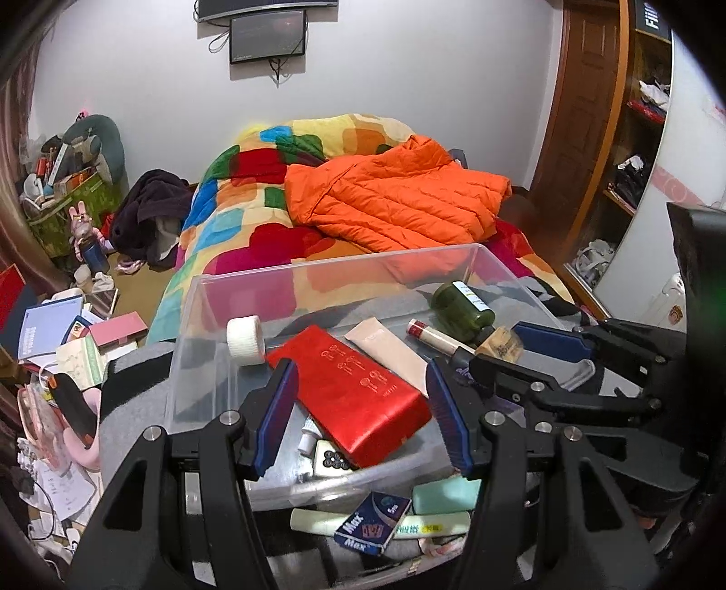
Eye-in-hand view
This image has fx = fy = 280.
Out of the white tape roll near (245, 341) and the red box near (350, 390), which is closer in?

The red box is closer.

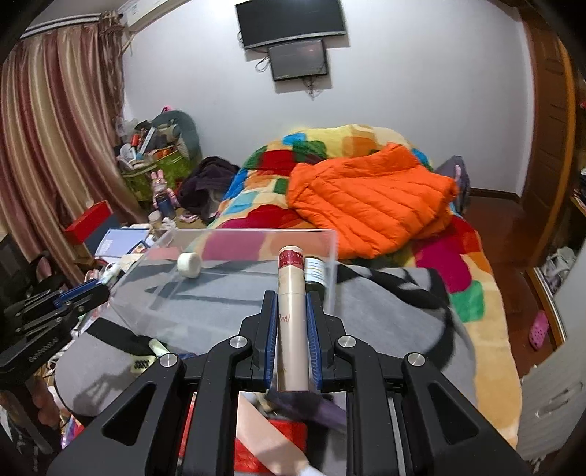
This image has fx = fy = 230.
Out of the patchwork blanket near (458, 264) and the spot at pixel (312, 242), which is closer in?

The spot at pixel (312, 242) is closer.

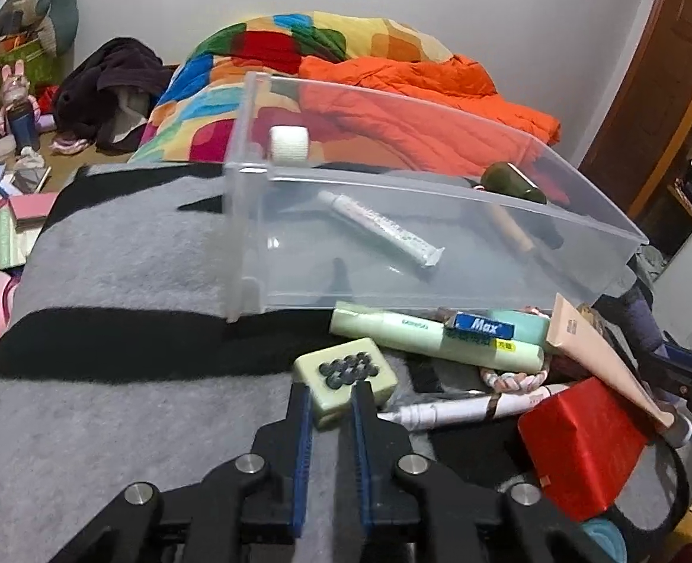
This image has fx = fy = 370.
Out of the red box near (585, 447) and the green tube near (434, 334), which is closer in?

The red box is closer.

